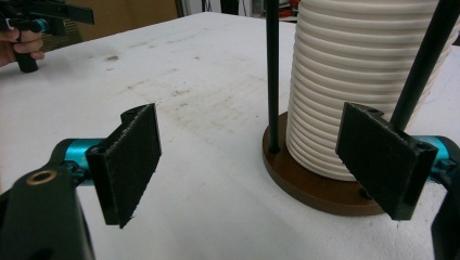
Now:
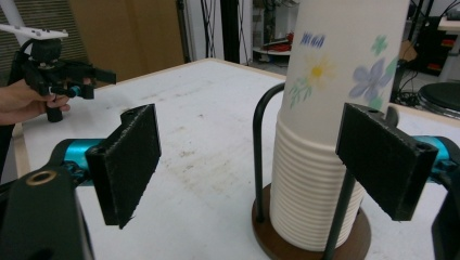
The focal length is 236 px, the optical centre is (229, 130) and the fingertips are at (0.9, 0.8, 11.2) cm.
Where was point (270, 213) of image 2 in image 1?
[287, 144]
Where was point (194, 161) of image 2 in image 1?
[189, 99]
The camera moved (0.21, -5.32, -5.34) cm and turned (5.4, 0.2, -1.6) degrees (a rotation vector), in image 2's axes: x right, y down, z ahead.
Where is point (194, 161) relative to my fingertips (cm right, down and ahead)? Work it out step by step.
In image 1: (189, 99)
Lens distortion: small
Without the rotation = (189, 99) rotated by (-5.4, -0.2, 1.6) degrees = (189, 120)
Parallax in y = 120 - 161 = -41 px
Pixels from centre = 120 - 130 = -10 px
Depth = (focal length * move down - pixels from centre * move ahead) / parallax = (236 * (-5.32) - (-10) * (-5.34)) / (-41) = (-1255.52 - 53.4) / (-41) = -1308.92 / (-41) = 31.9 cm
Right of the camera = (x - centre x) * depth / focal length = (194 - 229) * 31.9 / 236 = -4.7 cm
Down from the camera = (y - centre y) * depth / focal length = (161 - 130) * 31.9 / 236 = 4.2 cm
Offset = (right, down, depth) - fingertips = (-4.7, 4.2, 31.9) - (0.9, 0.8, 11.2) = (-5.6, 3.4, 20.7) cm
Would the fingertips close on that exact spot? no
